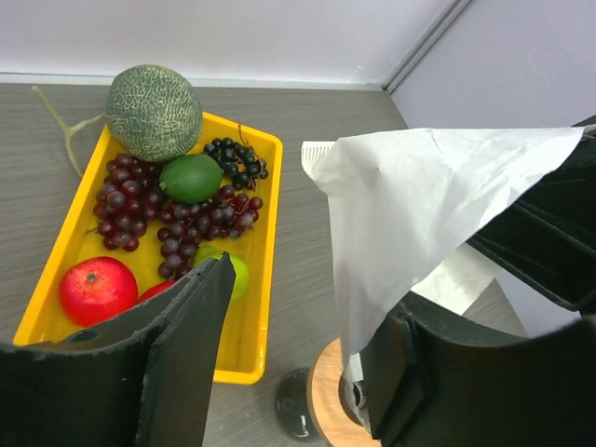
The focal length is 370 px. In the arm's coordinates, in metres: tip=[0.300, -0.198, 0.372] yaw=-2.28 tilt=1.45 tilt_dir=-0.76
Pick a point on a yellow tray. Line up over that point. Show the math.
Yellow tray: pixel (269, 233)
Spot straight below the gripper: (290, 270)
Error right in the image ~ 0.093 m (as if seen from straight overhead; perspective puts the point's pixel left of the landing spot)
Error up in the image ~ 0.196 m
Image right, in the arm's axes = (cos(yaw), sin(yaw)) = (cos(-2.28), sin(-2.28)) = (-0.651, -0.759)
Image up, in the arm's axes = (-sin(yaw), cos(yaw)) = (0.759, -0.651)
Move = error right * image right + error up * image up = 0.093 * (-0.651, -0.759) + 0.196 * (0.759, -0.651) = (0.088, -0.198) m
Target = tip + move = (0.300, -0.198) + (0.088, -0.198) = (0.388, -0.396) m
Distance to move = sqrt(0.088**2 + (-0.198)**2) = 0.217 m
Already lined up (within 0.02 m)? 0.217 >= 0.02, so no
